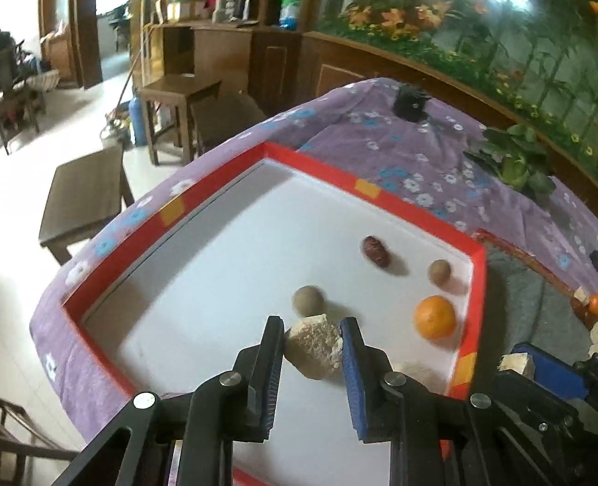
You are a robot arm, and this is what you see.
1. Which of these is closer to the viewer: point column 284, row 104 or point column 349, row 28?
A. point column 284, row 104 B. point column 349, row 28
B
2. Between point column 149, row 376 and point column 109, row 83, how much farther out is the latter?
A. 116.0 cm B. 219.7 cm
B
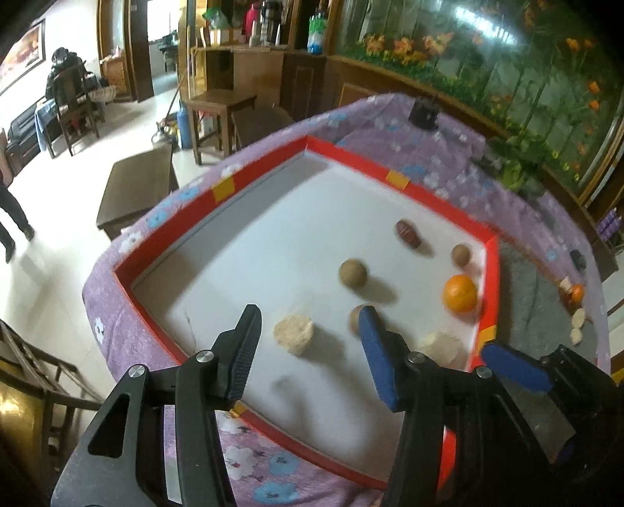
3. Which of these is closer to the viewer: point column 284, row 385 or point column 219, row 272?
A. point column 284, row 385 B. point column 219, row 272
A
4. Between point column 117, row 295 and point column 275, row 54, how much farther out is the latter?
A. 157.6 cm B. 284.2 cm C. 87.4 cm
C
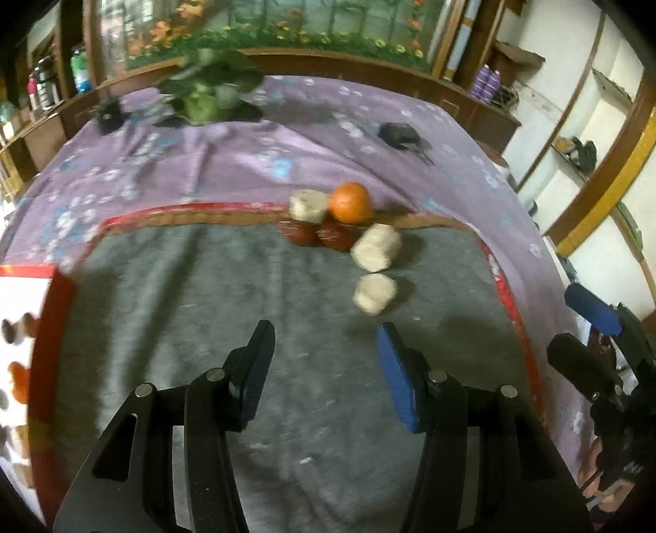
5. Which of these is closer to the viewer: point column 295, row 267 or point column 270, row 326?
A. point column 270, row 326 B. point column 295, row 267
A
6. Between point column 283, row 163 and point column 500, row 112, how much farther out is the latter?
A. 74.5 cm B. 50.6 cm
A
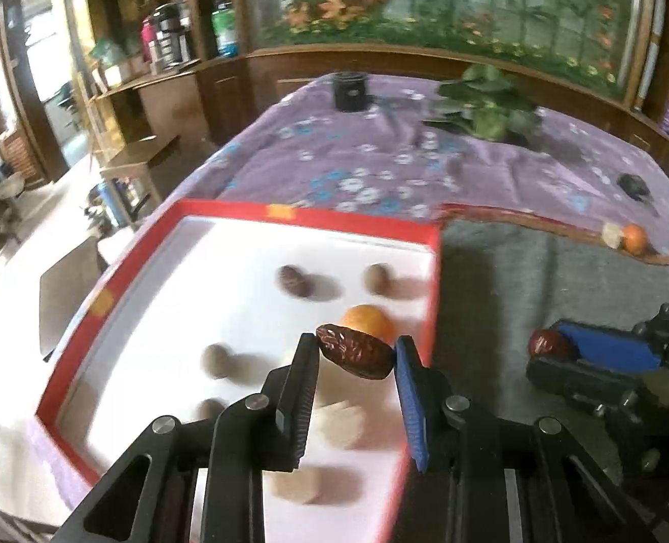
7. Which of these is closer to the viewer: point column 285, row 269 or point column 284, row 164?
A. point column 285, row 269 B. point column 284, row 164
A
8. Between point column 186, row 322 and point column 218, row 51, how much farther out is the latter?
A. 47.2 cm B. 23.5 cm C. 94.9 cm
C
